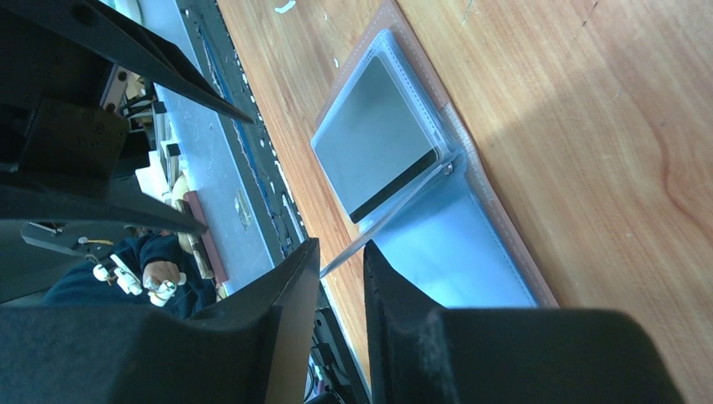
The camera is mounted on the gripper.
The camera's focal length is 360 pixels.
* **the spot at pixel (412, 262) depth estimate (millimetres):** 192
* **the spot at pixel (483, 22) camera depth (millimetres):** 127
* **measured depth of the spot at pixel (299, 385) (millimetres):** 102
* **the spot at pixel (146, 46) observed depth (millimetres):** 184
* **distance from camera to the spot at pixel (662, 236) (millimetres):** 100
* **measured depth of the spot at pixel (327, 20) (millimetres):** 207
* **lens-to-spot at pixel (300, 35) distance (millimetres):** 237
